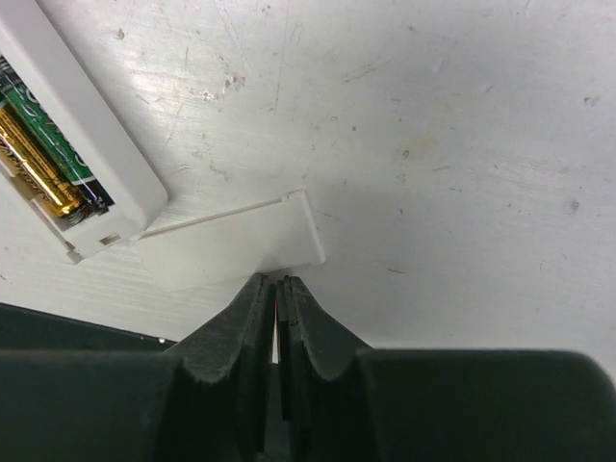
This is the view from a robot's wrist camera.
- Range to the spot at 175,65?
[A] 12 cm
[B] 20 cm
- A
- For this image, determine the depth of the spot at 364,256.
[A] 60 cm
[B] 23 cm
[C] 15 cm
[D] 37 cm
- C
- How far does the spot at 502,179 sit from the spot at 175,65?
[A] 4 cm
[B] 10 cm
[C] 16 cm
[D] 7 cm
- B
- ok so the spot at 268,276 and the spot at 339,84, which one is further away from the camera in this shot
[A] the spot at 339,84
[B] the spot at 268,276
- B
- Hey, which is nearer the camera, the spot at 46,122 or the spot at 157,229?
[A] the spot at 46,122
[B] the spot at 157,229
- A
- Measure the straight-line distance from the spot at 157,229 to the spot at 364,256.
[A] 4 cm
[B] 7 cm
[C] 2 cm
- B
- Taking 7.9 cm as the threshold, is the spot at 502,179 beyond it from the camera?
[A] No
[B] Yes
- B
